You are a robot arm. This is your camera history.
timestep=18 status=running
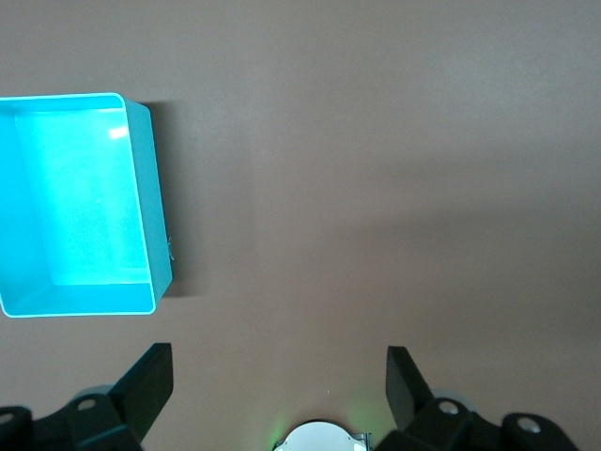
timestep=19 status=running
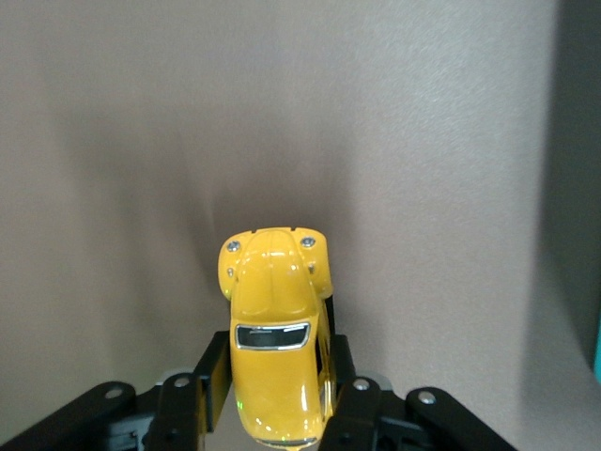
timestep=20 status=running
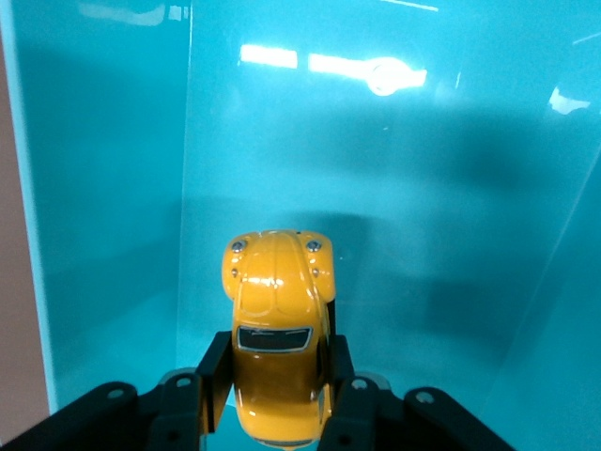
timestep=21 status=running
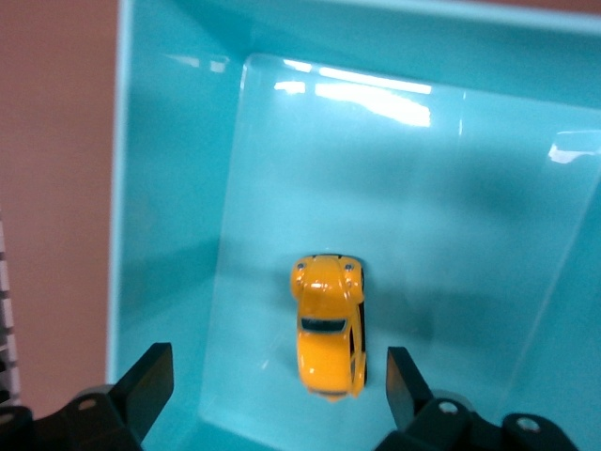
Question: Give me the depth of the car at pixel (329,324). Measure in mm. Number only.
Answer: 227

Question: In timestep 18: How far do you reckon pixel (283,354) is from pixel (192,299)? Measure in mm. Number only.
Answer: 198

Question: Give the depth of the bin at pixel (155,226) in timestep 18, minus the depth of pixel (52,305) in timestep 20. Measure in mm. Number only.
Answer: 418

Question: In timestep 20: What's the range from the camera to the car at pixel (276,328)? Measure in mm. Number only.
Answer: 141

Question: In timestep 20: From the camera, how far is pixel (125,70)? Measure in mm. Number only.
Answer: 168

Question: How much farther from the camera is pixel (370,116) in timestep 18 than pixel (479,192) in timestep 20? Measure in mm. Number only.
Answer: 378

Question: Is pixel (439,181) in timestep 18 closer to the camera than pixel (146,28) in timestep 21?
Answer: no

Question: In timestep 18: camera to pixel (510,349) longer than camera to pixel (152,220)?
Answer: yes

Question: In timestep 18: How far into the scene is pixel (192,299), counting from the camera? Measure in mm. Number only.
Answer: 659

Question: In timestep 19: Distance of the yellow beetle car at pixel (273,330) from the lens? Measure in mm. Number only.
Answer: 140

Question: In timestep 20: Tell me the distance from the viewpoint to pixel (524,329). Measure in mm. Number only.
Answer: 210

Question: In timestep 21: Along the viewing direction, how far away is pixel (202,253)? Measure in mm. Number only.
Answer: 256

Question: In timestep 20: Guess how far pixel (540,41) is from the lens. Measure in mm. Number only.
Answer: 168

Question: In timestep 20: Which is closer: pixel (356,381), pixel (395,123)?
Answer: pixel (356,381)

